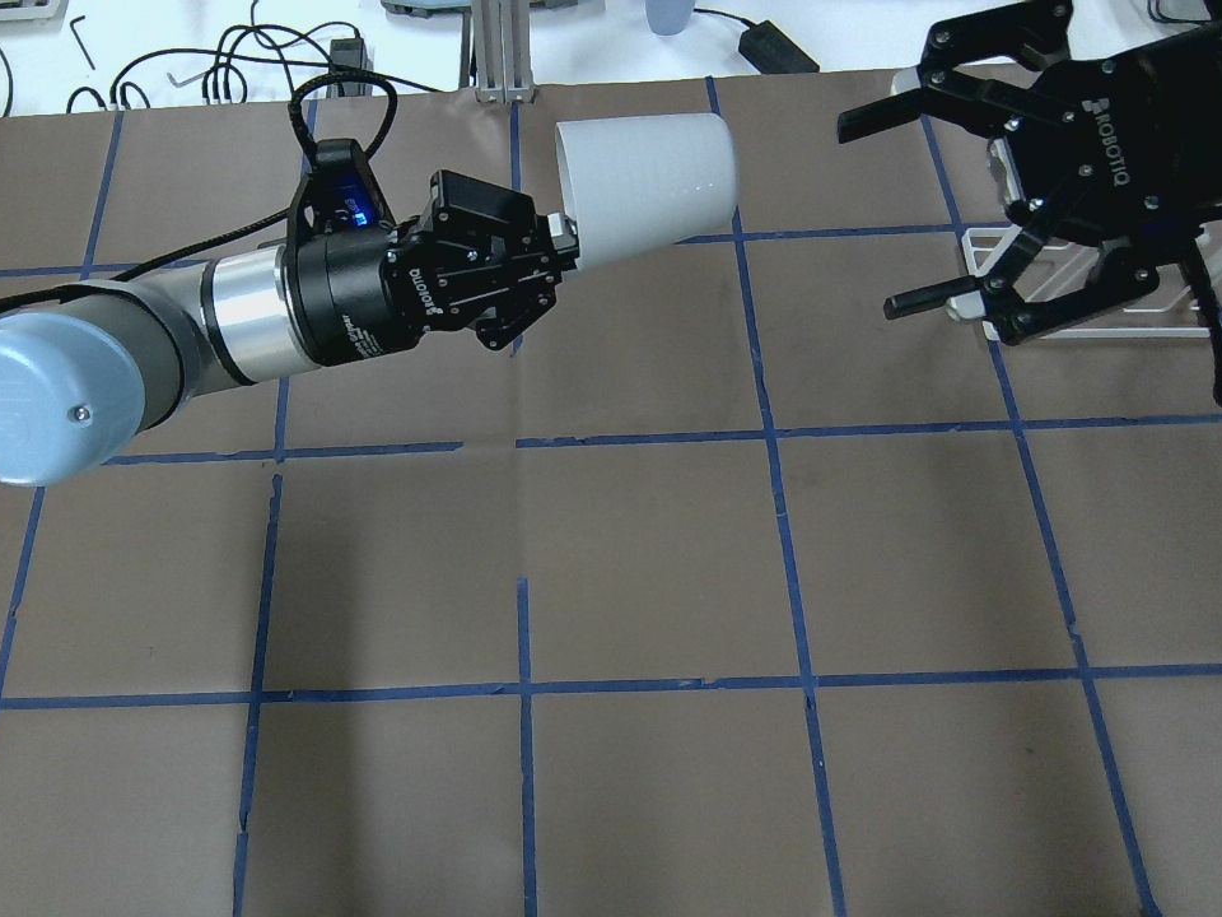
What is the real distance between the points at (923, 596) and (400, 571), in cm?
47.7
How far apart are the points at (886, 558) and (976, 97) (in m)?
0.506
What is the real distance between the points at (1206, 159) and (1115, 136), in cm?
3.6
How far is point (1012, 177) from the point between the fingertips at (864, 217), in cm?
6.2
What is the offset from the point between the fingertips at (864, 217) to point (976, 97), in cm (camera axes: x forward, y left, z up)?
-2.5, -4.0, 4.7
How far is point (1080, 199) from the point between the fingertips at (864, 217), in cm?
8.6
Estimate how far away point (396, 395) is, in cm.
91.2
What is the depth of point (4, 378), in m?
0.386
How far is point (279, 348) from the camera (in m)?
0.501
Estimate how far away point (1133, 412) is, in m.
0.864
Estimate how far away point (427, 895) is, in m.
0.720
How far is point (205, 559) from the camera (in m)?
0.853
